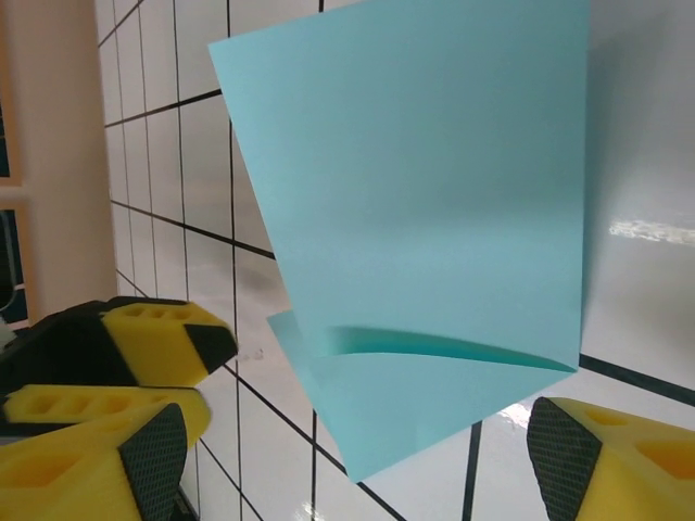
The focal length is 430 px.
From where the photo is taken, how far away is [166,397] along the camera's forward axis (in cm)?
14.9

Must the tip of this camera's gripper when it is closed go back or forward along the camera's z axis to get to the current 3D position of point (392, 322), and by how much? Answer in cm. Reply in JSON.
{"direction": "forward", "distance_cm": 4.9}

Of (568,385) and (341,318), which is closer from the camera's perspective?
(568,385)

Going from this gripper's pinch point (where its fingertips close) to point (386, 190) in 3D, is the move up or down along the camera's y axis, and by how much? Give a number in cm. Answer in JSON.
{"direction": "up", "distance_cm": 5.6}

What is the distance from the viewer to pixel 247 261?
28.1cm

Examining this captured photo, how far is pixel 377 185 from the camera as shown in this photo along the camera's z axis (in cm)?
12.3

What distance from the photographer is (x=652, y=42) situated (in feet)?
0.33

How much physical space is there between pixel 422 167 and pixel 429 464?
120 millimetres

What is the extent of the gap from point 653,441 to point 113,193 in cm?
64.4

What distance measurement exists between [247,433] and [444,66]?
0.29 m

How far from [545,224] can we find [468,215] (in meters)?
0.02

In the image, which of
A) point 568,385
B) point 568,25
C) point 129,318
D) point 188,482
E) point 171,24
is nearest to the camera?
point 568,25

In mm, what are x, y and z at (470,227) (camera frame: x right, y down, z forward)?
(35, -11, 123)

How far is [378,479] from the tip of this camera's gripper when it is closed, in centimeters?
12.5

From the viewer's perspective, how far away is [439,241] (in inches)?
4.99

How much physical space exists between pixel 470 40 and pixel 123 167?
0.52 m

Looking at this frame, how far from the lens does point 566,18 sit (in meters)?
0.10

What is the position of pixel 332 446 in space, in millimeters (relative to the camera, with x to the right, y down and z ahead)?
(-8, 96, 226)

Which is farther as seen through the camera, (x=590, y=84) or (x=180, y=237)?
(x=180, y=237)

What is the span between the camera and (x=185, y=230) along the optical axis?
0.37m

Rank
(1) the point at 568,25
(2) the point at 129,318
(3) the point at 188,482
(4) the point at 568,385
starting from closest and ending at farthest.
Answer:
1. (1) the point at 568,25
2. (4) the point at 568,385
3. (2) the point at 129,318
4. (3) the point at 188,482

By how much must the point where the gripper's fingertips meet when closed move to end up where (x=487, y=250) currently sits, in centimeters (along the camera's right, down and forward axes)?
(3.8, -3.9, 3.1)

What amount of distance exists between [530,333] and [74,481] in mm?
115

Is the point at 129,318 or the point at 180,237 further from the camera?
the point at 180,237

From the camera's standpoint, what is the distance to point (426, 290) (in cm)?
13.4

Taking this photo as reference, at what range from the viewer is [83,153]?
598 mm

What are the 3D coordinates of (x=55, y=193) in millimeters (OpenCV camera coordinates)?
(-405, -99, 591)
